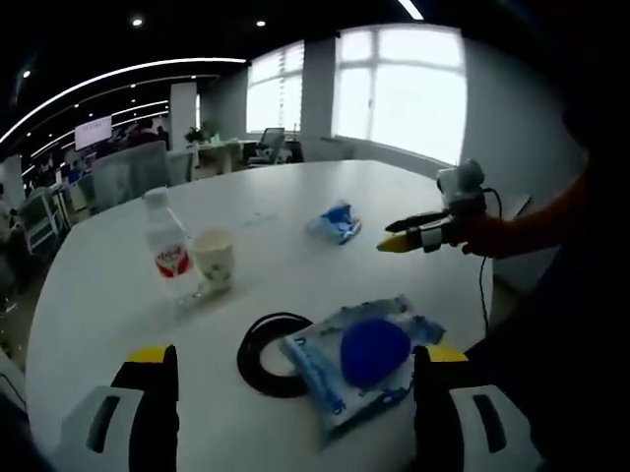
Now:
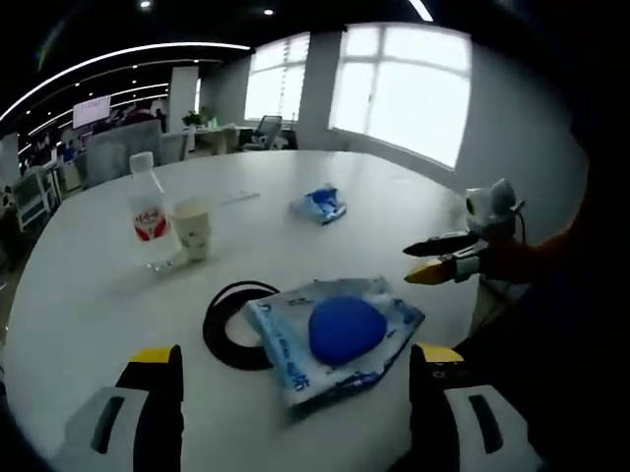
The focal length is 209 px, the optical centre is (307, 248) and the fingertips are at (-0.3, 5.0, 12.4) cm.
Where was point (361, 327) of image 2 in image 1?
[387, 348]
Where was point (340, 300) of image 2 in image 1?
[366, 324]
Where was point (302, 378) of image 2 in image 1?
[339, 402]
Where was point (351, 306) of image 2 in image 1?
[377, 328]
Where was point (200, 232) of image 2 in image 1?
[224, 265]
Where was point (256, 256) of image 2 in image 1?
[281, 284]
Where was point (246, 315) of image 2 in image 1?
[283, 349]
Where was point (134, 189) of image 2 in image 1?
[152, 225]
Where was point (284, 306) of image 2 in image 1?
[317, 337]
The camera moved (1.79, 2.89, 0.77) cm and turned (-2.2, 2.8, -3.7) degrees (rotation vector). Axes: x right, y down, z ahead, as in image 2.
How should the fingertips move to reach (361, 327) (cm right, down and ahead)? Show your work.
In image 1: (387, 348)
Lens distortion: too large to triangulate
Estimated depth ~ 22.2 cm
Right of the camera ~ 6.2 cm
Down from the camera ~ 9.1 cm
Offset = (right, down, depth) - fingertips = (6.2, 9.1, 22.2) - (-0.3, 5.0, 12.4) = (6.5, 4.1, 9.8) cm
Between the fingers? no
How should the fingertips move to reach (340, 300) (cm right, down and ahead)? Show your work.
In image 1: (366, 324)
Lens distortion: too large to triangulate
Estimated depth ~ 24.4 cm
Right of the camera ~ 3.9 cm
Down from the camera ~ 6.3 cm
Offset = (right, down, depth) - fingertips = (3.9, 6.3, 24.4) - (-0.3, 5.0, 12.4) = (4.2, 1.3, 12.0) cm
Between the fingers? no
